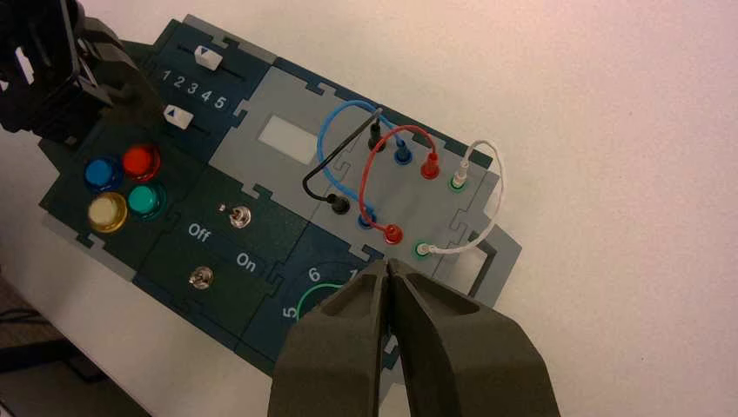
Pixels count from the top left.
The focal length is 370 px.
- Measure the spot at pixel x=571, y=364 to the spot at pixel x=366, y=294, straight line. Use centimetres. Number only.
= 30.1
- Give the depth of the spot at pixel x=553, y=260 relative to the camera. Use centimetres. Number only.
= 33.9
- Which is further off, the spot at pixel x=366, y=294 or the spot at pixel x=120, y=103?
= spot at pixel x=120, y=103
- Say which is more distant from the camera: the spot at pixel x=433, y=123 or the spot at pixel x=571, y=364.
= spot at pixel x=433, y=123
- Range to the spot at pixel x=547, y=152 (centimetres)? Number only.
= 36.0
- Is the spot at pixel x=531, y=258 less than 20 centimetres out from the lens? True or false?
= false
